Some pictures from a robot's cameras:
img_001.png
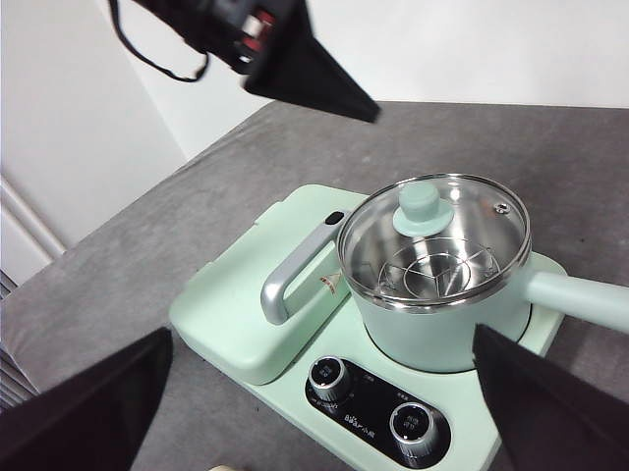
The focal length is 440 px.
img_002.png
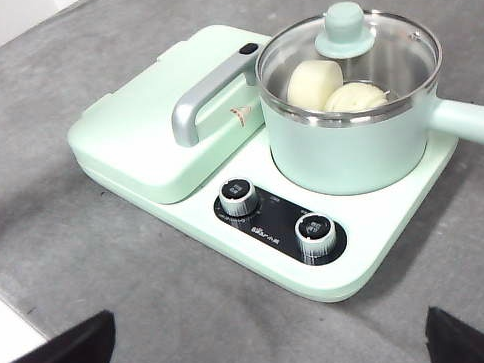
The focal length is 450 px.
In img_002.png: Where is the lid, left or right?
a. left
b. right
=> b.
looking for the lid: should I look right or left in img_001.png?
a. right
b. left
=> a.
